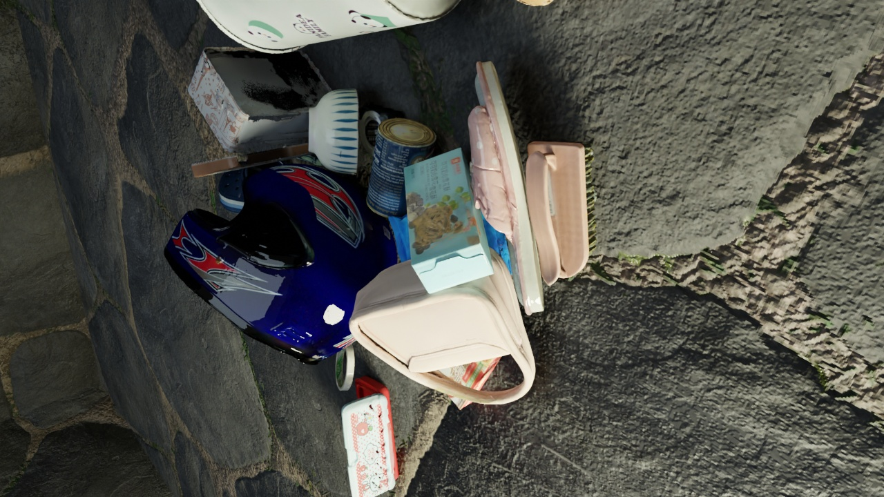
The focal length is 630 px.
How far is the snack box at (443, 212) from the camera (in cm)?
70.2
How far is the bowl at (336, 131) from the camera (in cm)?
86.7
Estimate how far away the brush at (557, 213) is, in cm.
65.0
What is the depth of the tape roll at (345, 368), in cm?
111.5
